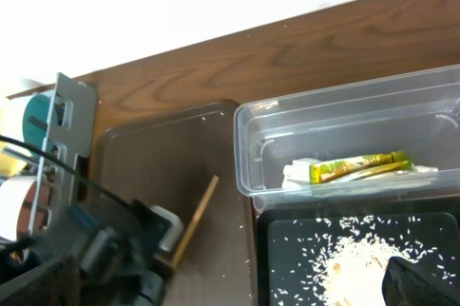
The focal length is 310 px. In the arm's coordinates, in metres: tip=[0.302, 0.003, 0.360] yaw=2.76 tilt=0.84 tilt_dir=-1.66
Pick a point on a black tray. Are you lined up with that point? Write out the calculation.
Black tray: at (449, 214)
Where the gripper would land if it went straight down: (310, 287)
Error right in the picture ≈ 0.183 m
Error up in the picture ≈ 0.090 m
Picture right, in the arm's axes = (cos(yaw), sin(yaw)) = (cos(2.76), sin(2.76)) = (-0.928, 0.372)
Picture up, in the arm's axes = (-sin(yaw), cos(yaw)) = (-0.372, -0.928)
Move = error right × picture right + error up × picture up = 0.183 × (-0.928, 0.372) + 0.090 × (-0.372, -0.928) = (-0.203, -0.015) m
New position = tip + move = (0.302, 0.003) + (-0.203, -0.015) = (0.099, -0.012) m
Length of the move = √((-0.203)² + (-0.015)²) = 0.204 m
Lined up (within 0.02 m)? 0.204 ≥ 0.02, so no
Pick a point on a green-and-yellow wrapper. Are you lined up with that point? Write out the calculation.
Green-and-yellow wrapper: at (326, 171)
Where the gripper would land if it went straight down: (310, 287)
Error right in the picture ≈ 0.037 m
Error up in the picture ≈ 0.152 m
Picture right, in the arm's axes = (cos(yaw), sin(yaw)) = (cos(2.76), sin(2.76)) = (-0.928, 0.372)
Picture up, in the arm's axes = (-sin(yaw), cos(yaw)) = (-0.372, -0.928)
Move = error right × picture right + error up × picture up = 0.037 × (-0.928, 0.372) + 0.152 × (-0.372, -0.928) = (-0.091, -0.127) m
New position = tip + move = (0.302, 0.003) + (-0.091, -0.127) = (0.211, -0.124) m
Length of the move = √((-0.091)² + (-0.127)²) = 0.156 m
Lined up (within 0.02 m)? 0.156 ≥ 0.02, so no
